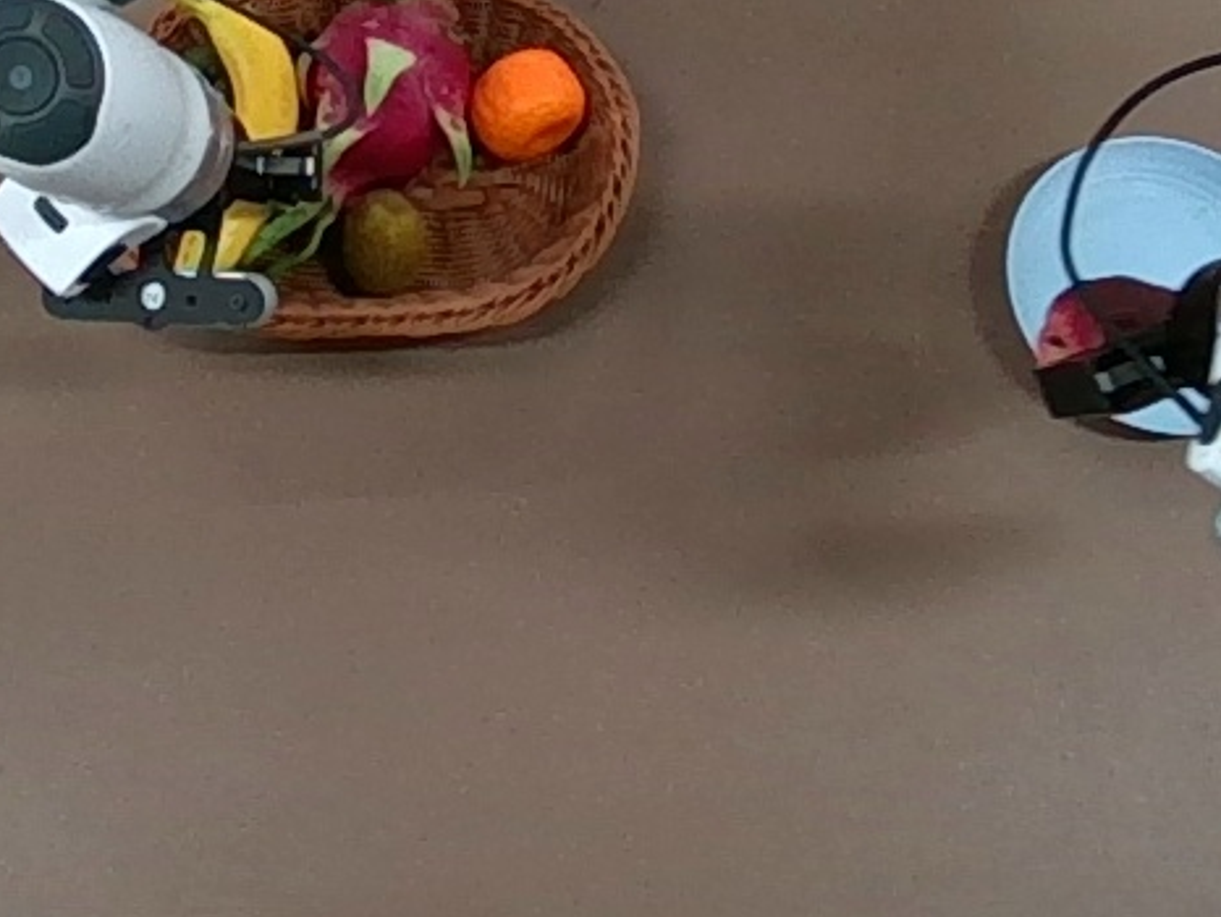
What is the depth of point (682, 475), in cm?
108.0
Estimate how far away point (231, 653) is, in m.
1.04
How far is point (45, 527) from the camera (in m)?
1.08
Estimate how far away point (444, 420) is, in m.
1.09
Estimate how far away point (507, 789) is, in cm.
101.5
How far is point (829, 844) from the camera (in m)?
1.00
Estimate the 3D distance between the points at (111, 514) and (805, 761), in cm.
44.3
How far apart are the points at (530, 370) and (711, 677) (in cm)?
21.7
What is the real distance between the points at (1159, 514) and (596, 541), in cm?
34.6
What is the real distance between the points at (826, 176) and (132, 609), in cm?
52.9
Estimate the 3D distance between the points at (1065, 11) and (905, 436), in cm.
33.0
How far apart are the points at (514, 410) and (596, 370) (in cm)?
5.8
